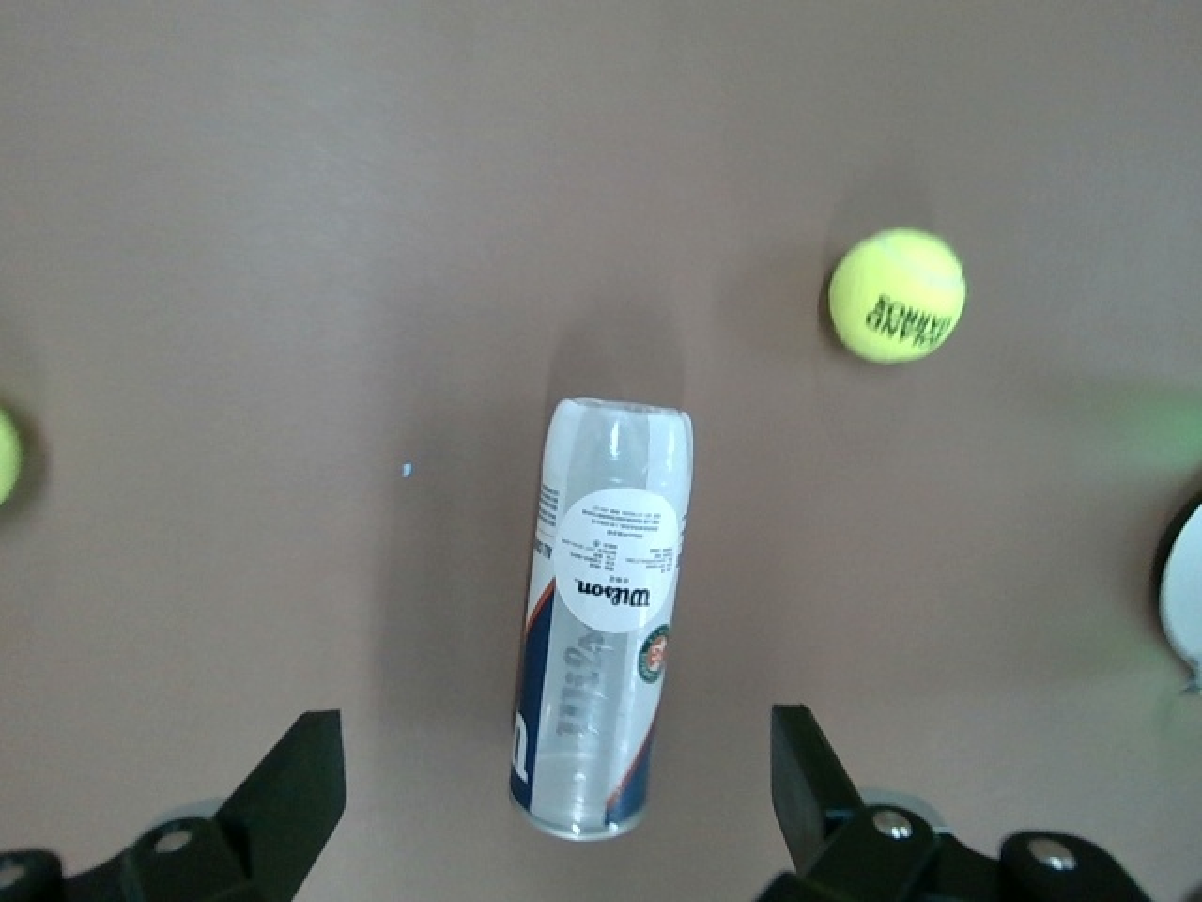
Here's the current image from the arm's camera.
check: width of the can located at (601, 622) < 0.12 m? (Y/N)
Y
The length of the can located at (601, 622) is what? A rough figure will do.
21 cm
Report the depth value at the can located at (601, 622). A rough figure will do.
34 cm
